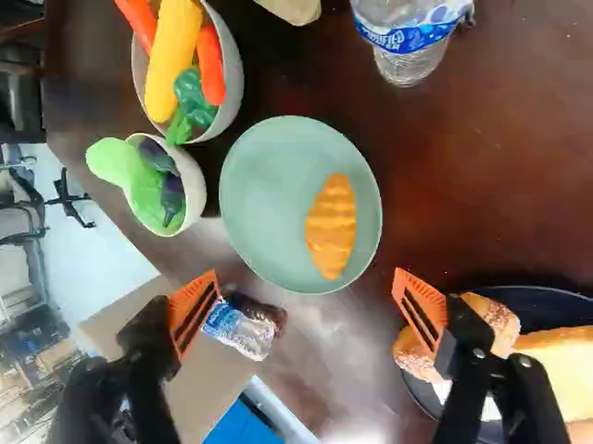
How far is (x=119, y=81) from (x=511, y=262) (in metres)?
0.673

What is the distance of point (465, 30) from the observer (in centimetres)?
19.2

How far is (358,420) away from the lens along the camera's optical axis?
0.406 meters

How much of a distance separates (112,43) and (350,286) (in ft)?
1.961

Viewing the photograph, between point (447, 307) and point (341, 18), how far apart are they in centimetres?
29.2

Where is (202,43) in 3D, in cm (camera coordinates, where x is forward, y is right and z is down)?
(24.1, -11.4, -20.6)

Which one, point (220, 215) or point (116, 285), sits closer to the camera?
point (220, 215)

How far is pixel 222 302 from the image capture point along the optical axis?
46.4 cm

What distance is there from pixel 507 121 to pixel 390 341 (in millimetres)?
301

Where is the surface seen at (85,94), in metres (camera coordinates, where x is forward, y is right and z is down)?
(0.468, -0.481, -0.296)

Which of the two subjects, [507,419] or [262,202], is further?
[262,202]

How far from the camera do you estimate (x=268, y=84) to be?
0.287 meters

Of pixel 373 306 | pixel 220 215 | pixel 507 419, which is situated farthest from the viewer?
pixel 220 215

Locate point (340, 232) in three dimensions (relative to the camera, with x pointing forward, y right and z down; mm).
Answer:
(268, 42, 3)

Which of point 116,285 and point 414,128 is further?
point 116,285

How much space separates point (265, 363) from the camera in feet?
1.552

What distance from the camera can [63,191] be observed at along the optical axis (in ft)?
6.648

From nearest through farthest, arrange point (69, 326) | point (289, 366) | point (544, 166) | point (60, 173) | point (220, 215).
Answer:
point (544, 166)
point (220, 215)
point (289, 366)
point (60, 173)
point (69, 326)

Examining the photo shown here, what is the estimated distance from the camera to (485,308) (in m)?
0.217

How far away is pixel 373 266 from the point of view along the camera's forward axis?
30.3 centimetres

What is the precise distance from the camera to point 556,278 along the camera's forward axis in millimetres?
219

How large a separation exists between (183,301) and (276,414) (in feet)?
7.669

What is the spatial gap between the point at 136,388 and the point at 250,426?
2.326 metres
